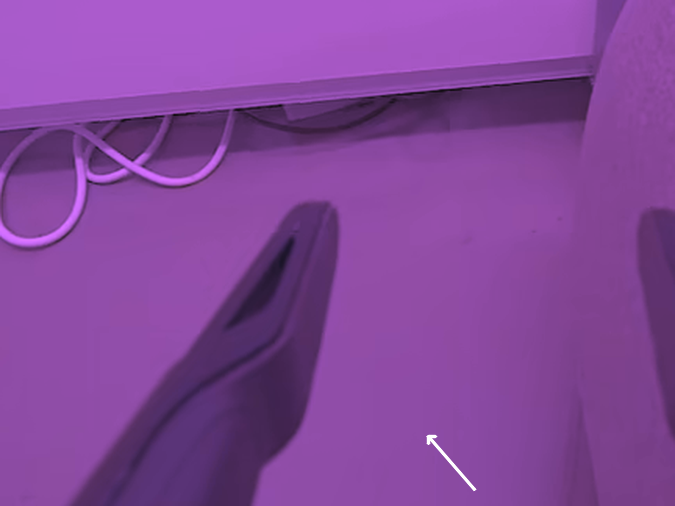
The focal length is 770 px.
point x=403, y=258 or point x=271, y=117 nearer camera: point x=403, y=258
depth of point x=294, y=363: 9 centimeters
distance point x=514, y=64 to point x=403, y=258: 18 centimeters
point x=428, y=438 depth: 48 centimeters
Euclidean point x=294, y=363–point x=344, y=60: 55 centimeters
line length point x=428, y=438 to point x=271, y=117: 37 centimeters
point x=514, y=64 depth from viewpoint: 60 centimeters
